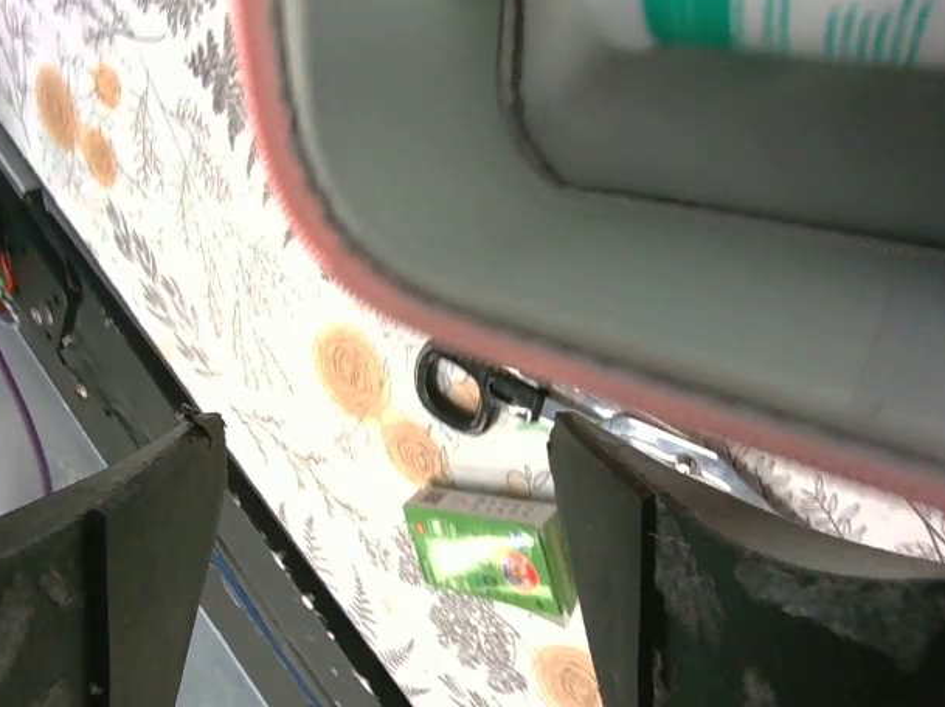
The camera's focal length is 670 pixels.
Query: How far off is the white bottle located at 930,16 from whoever took this picture? In cm, please. Tell me briefly.
Result: Depth: 8.7 cm.
Query: How far are you from the green Wind Oil box located at 488,537? Measure from the fingertips. In cm, please. Tell me briefly.
Result: About 9.3 cm.
Query: Left/right offset of the white bottle located at 930,16 with respect to the end effector? In cm, please. Tell me briefly.
Result: From here, 7.2 cm right.
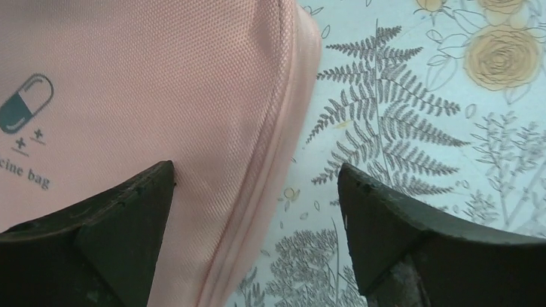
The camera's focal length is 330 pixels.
Query: How far off is the small capsule logo located at 32,96 from whoever took this picture? In cm, please. Tell me briefly.
Result: Depth: 17.6 cm.
Query: Left/right offset of the small capsule logo located at 32,96 with respect to the end effector? In cm, please. Tell me briefly.
Result: From here, 12.2 cm left.
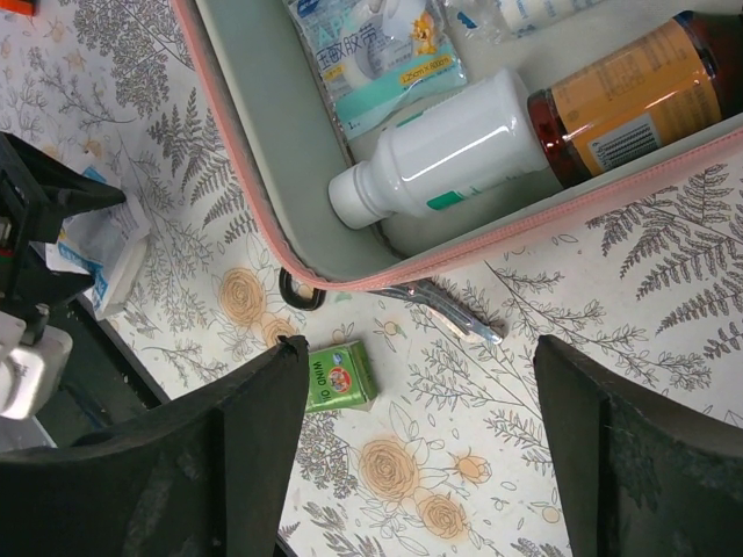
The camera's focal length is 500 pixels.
Query: How far off is the white bottle located at 461,147 from whoever took this picture? In cm, please. Tell me briefly.
Result: Depth: 20.6 cm.
Query: Left/right offset of the brown bottle located at 677,81 with respect to the end effector? In cm, please. Tell me briefly.
Result: From here, 8.8 cm right.
